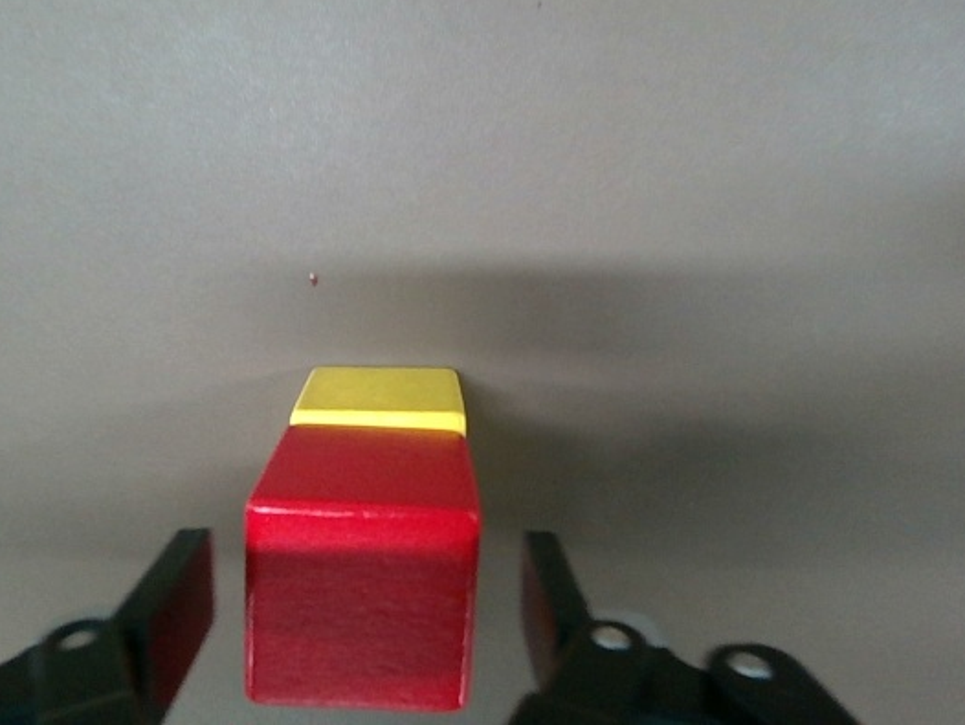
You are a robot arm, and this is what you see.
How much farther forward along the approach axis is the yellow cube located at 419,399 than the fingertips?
About 5.0cm.
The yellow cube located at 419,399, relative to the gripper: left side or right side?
Right.
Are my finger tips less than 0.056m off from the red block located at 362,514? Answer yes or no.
Yes.
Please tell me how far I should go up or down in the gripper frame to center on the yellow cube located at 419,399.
2.6cm up.
